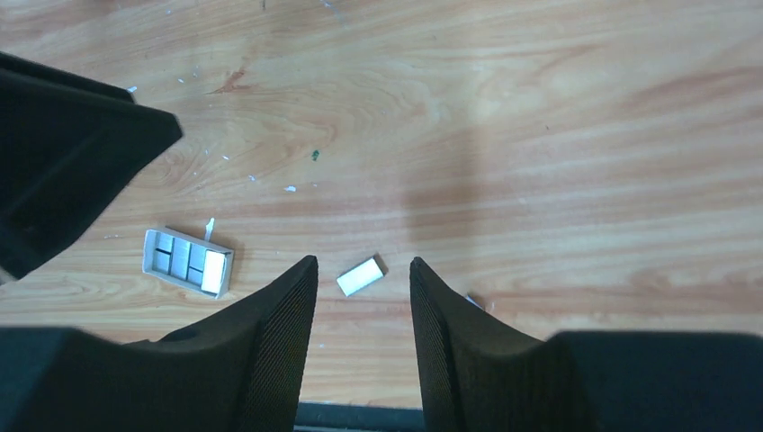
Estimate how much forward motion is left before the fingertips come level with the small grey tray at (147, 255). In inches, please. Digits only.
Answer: 2.3
